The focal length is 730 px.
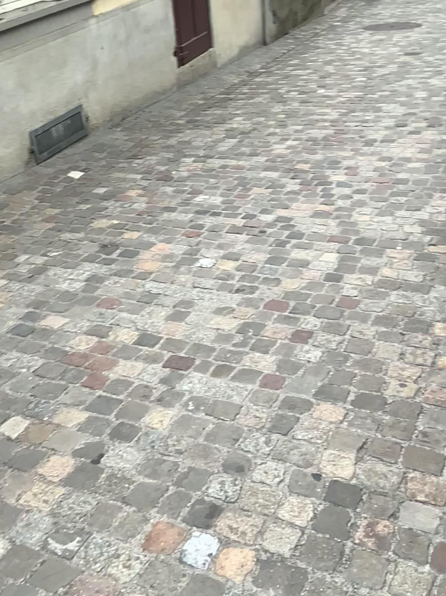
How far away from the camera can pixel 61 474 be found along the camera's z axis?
6.77 feet

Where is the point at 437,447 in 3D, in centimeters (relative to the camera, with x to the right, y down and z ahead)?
(59, 41, 210)

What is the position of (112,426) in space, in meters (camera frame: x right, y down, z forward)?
(-0.34, 0.39, 2.25)

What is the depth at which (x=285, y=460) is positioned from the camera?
2066 mm

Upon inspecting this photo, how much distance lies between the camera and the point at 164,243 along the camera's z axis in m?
3.49

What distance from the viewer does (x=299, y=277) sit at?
3070mm

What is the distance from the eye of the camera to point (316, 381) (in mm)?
2399

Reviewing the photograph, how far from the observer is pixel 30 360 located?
260cm

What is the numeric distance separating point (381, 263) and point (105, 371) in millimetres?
1306

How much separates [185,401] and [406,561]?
845mm

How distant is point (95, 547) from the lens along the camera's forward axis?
1823 mm

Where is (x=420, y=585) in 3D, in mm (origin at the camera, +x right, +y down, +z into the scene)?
(433, 631, 1687)

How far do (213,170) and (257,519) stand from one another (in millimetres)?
2921

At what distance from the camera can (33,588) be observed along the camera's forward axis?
1711mm

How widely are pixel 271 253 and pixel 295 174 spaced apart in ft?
3.84

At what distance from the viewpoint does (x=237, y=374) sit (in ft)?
8.07

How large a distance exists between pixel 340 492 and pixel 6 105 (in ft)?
11.3

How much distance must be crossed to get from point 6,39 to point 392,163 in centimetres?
247
